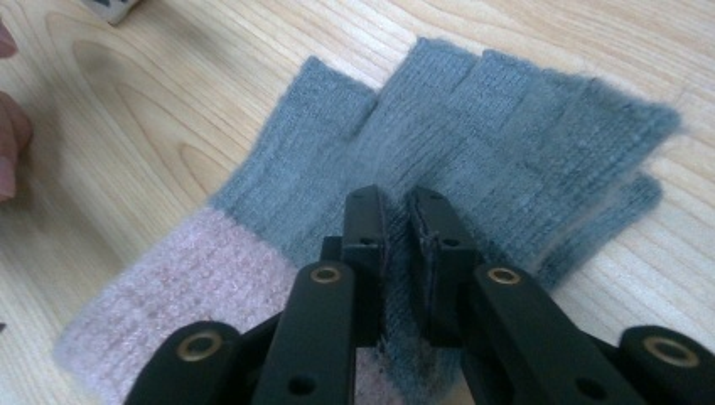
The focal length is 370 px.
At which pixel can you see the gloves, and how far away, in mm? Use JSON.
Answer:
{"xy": [439, 178], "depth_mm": 104}

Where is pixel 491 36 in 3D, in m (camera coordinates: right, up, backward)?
(0.056, 0.068, -0.150)

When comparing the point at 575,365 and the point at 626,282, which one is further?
the point at 626,282

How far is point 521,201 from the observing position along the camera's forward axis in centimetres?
9.7

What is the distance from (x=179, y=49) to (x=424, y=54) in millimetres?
115

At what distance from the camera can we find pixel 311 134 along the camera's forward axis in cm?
11.9

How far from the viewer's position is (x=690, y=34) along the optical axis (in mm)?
140

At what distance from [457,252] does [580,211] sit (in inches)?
1.90

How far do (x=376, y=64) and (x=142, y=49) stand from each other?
0.366 feet

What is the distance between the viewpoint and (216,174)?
0.146 meters

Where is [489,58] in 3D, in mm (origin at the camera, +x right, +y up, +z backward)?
(44, 48, -121)

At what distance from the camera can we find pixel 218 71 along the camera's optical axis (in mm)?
162

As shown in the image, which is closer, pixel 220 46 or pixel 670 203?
pixel 670 203

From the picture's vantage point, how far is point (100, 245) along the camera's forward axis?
5.61 inches

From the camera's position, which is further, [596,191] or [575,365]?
[596,191]

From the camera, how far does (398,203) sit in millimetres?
100

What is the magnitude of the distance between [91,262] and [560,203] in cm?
16.4

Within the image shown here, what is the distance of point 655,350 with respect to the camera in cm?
5.4
